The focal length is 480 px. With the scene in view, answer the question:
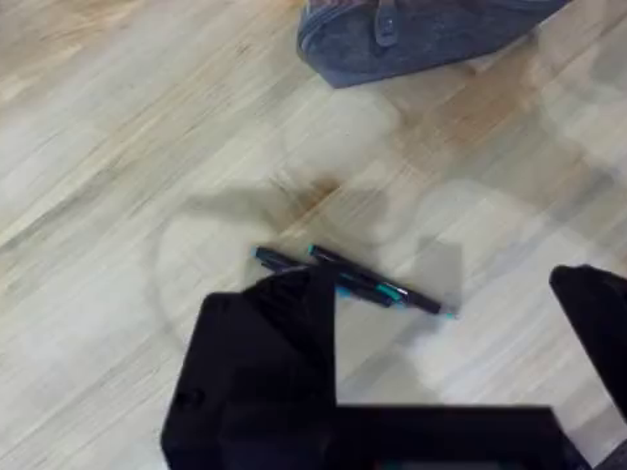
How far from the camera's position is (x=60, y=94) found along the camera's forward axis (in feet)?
1.358

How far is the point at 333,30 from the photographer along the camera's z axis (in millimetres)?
368

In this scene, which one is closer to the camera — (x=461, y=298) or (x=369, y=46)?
(x=369, y=46)

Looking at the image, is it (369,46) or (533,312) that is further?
(533,312)

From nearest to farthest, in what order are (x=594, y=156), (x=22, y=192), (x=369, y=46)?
1. (x=369, y=46)
2. (x=22, y=192)
3. (x=594, y=156)

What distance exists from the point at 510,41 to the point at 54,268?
0.442 metres

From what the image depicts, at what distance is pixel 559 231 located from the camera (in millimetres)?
437

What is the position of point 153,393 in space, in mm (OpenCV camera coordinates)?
(-137, 137, 415)

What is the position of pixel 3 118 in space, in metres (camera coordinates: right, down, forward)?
(-0.259, -0.098, 0.411)

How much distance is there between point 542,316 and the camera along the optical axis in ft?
1.428

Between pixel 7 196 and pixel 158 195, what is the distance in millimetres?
123

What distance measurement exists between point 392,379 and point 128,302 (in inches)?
9.50

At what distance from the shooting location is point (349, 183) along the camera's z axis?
42.6cm

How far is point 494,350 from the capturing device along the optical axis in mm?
432

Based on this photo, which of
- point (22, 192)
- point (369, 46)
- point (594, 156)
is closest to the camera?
point (369, 46)

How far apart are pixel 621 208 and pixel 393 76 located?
0.822ft

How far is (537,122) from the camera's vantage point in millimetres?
437

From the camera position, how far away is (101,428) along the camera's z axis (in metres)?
0.413

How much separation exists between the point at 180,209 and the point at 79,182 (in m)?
0.087

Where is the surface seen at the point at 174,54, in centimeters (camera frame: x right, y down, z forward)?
(-12.0, -15.6, 41.9)

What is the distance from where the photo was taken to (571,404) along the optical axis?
43.6cm

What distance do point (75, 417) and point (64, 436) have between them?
0.018 m
